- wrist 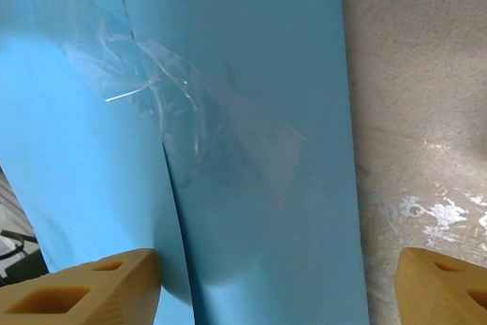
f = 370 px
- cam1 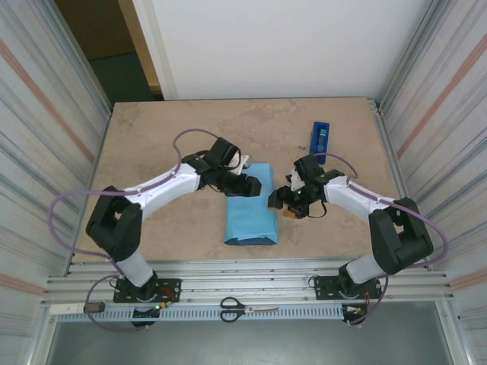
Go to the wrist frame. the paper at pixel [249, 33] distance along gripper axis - 1.8 centimeters
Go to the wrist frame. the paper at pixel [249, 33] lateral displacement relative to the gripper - Left: 0.7 centimeters
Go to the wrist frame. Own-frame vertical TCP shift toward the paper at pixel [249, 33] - Up
